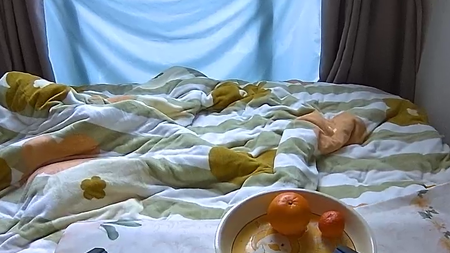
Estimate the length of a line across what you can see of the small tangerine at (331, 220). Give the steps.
Real size ≈ 3.8 cm
Endpoints: (331, 210), (331, 239)
Size in the image = 239 - 210 = 29 px
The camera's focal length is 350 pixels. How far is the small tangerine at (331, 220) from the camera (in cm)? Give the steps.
Distance from the camera = focal length * real size / size in the image = 350 * 3.8 / 29 = 45.9 cm
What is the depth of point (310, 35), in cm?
149.5
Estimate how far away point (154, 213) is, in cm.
76.6
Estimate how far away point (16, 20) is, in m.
1.19
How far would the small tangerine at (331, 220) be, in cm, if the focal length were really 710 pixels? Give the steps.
Distance from the camera = focal length * real size / size in the image = 710 * 3.8 / 29 = 93.0 cm
